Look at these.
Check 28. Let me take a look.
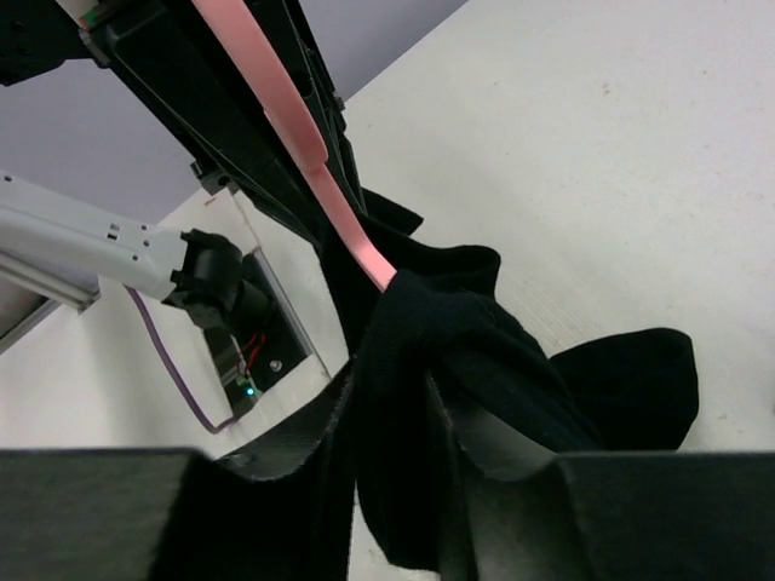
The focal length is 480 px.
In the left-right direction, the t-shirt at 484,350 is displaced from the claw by 0.027 metres right.
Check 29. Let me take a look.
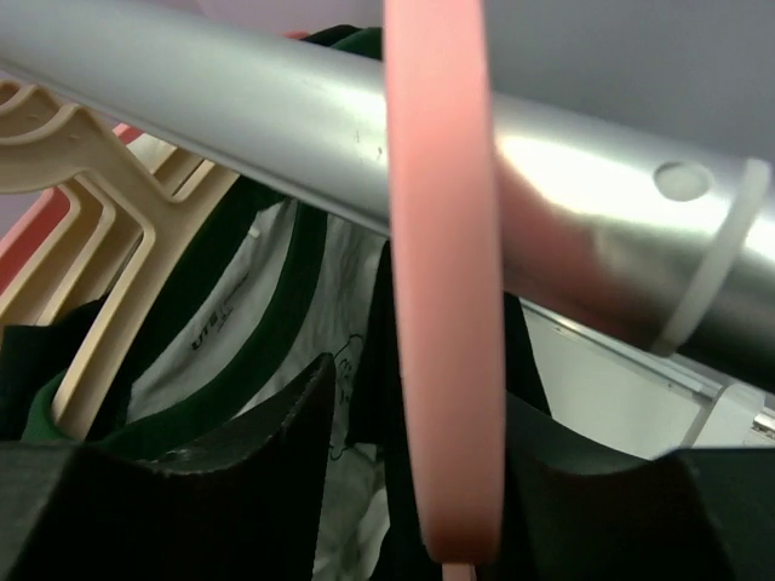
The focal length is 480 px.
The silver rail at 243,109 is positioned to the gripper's left.
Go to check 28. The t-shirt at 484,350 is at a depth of 0.138 metres.
